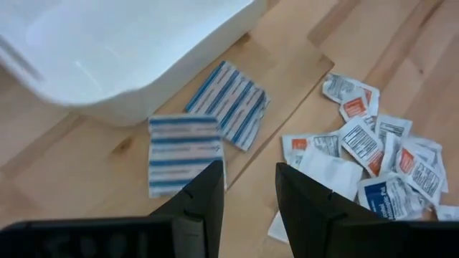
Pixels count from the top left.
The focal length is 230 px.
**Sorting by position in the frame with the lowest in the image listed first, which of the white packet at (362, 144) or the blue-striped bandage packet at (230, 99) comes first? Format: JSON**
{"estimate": "the white packet"}

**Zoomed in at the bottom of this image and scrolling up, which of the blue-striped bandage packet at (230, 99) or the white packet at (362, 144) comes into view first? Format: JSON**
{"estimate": "the white packet"}

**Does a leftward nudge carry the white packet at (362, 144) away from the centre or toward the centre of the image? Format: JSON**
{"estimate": "toward the centre"}

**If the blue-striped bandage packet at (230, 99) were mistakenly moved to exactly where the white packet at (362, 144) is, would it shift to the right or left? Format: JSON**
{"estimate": "right"}

